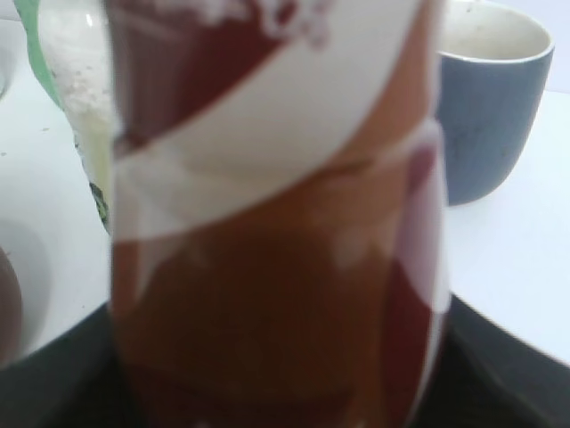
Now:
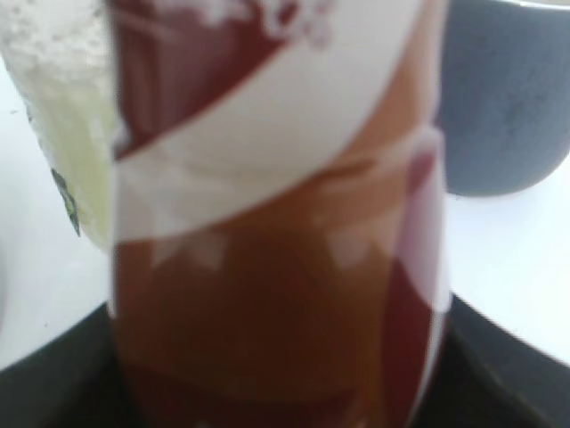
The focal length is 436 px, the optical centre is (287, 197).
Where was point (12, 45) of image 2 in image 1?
[70, 95]
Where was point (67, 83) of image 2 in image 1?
[109, 122]
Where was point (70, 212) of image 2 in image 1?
[103, 216]
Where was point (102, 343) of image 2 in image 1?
on the gripper
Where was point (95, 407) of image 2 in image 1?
on the gripper
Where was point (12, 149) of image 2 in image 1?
[47, 161]
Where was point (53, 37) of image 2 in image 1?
[102, 91]
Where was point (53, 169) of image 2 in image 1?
[92, 183]
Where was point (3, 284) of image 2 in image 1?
[47, 273]
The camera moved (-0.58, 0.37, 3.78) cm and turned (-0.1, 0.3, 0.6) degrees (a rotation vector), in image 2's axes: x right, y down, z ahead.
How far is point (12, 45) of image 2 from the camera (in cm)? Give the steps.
Match in image 1: (70, 95)
Lens distortion: small
Corrected for the turn = (70, 95) rotated by (0.1, -0.3, -0.6) degrees = (66, 96)
Parallax in x = 66 - 12 = 54 px
Pixels from centre = 66 - 287 = -221 px
Depth = (focal length × move right - pixels from centre × move ahead) / parallax = (436 × (-0.58) - (-221) × 3.78) / 54 = (-252.88 - (-835.38)) / 54 = 582.5 / 54 = 10.8 cm
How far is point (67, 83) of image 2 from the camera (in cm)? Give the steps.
Match in image 1: (109, 122)
Lens distortion: small
Corrected for the turn = (109, 122) rotated by (0.1, -0.3, -0.6) degrees = (105, 123)
Parallax in y = 123 - 83 = 40 px
Pixels from centre = 123 - 197 = -74 px
Depth = (focal length × move down - pixels from centre × move ahead) / parallax = (436 × 0.37 - (-74) × 3.78) / 40 = (161.32 - (-279.72)) / 40 = 441.04 / 40 = 11.0 cm
